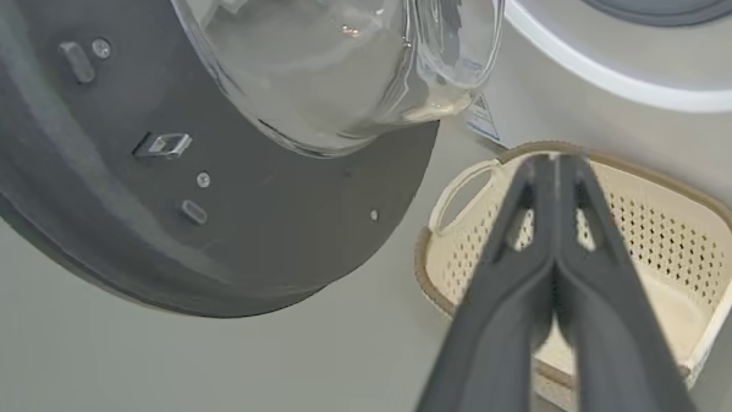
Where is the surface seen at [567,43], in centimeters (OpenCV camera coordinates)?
(19.5, -16.2, 57.0)

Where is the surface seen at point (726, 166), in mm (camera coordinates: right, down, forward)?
(313, -33, 479)

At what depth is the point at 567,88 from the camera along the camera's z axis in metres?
0.589

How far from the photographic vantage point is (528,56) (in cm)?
61.0

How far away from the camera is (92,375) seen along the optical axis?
2.783ft

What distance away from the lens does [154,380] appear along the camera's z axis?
31.80 inches

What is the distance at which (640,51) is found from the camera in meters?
0.494

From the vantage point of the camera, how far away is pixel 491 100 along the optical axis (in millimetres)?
732

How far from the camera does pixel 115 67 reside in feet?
0.825

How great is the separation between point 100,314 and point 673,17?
2.637ft

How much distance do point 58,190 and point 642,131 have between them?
47.1cm

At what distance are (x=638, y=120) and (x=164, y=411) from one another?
2.006 feet

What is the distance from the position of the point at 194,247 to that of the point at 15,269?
85.5 cm

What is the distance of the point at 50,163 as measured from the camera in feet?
0.791

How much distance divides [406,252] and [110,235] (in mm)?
562

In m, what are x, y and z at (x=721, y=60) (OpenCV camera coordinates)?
(0.276, -0.115, 0.425)

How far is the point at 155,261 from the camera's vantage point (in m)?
0.281

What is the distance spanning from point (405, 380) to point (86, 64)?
0.525 meters
